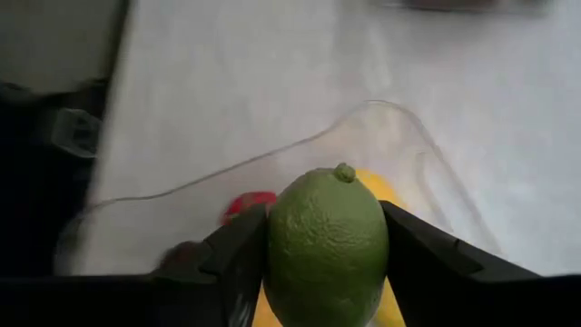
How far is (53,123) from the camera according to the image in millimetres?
296

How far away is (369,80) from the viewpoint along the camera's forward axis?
0.362m

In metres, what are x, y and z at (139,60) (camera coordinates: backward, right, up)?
(-0.423, -0.220, 0.151)

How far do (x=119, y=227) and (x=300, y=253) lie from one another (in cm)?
30.4

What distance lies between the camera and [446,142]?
0.320 meters

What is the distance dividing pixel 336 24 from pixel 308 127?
0.169m

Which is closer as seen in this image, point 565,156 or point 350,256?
point 350,256

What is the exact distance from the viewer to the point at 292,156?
331mm

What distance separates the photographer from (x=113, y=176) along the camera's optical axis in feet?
1.128

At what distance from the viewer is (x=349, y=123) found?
0.341 metres

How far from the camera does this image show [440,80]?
1.159ft

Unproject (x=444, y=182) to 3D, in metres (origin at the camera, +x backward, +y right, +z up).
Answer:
(-0.302, 0.158, -0.018)

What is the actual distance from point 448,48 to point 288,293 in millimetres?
394

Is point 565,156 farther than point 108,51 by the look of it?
No

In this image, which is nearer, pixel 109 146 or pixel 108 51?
pixel 109 146

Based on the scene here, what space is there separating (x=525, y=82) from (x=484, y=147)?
10.6 centimetres

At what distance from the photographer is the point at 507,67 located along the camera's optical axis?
0.350m

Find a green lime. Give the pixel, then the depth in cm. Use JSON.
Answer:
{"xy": [328, 241], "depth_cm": 8.3}
